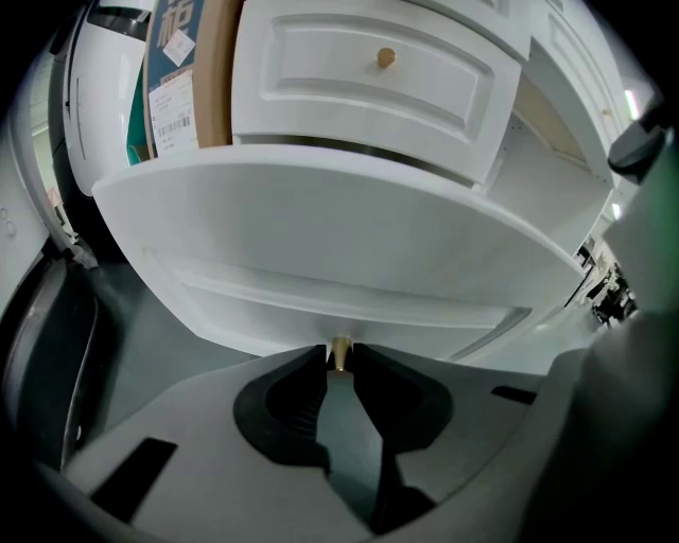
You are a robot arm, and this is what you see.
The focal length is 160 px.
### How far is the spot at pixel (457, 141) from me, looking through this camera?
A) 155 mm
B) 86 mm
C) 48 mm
A)

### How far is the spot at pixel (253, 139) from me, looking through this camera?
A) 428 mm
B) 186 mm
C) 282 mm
B)

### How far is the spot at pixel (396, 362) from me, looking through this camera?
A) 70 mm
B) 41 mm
A)

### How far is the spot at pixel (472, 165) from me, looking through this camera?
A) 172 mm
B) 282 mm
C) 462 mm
A)

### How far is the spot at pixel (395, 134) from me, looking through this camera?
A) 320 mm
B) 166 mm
B)

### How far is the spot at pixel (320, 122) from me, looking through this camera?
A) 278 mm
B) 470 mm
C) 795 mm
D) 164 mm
D)

